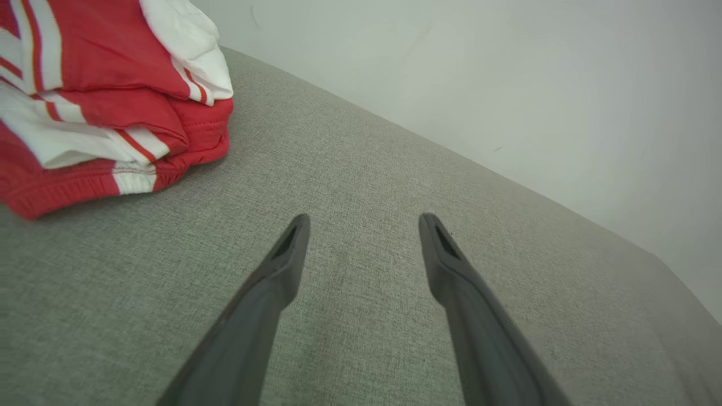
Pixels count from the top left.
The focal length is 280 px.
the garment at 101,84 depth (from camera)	5.5 in
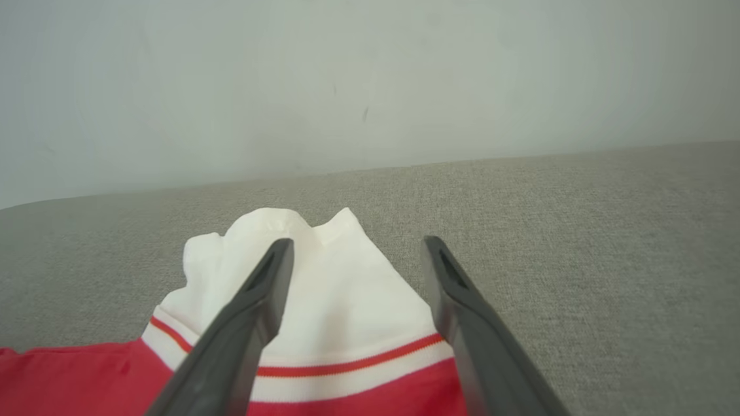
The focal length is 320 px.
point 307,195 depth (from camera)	9.7 in
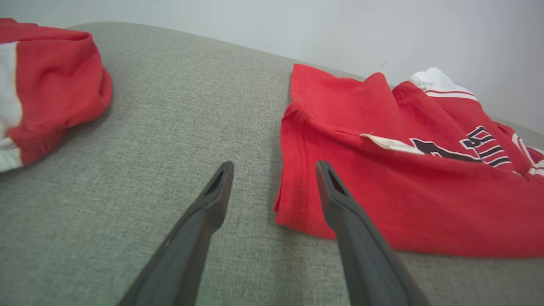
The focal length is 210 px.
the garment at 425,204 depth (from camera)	5.3 in
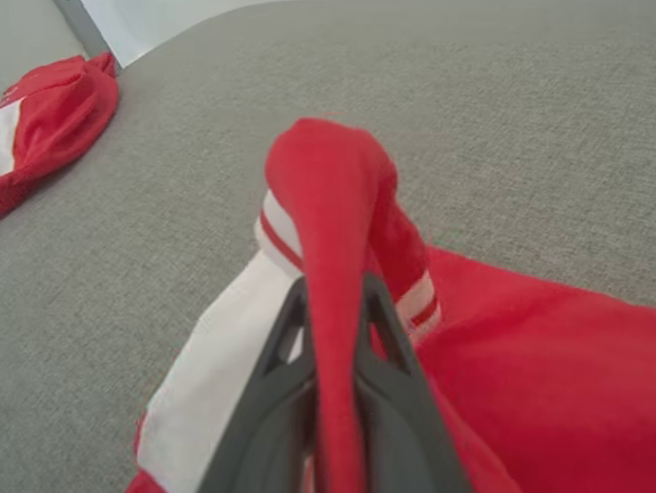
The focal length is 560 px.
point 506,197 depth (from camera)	8.2 in
